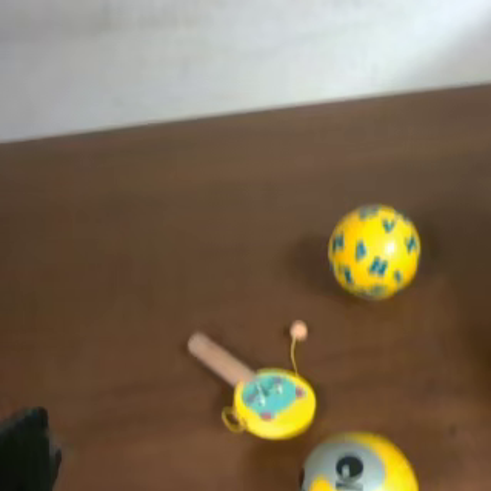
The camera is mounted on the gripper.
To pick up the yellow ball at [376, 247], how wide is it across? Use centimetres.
6.2 cm
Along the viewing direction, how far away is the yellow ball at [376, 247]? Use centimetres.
33.5 cm
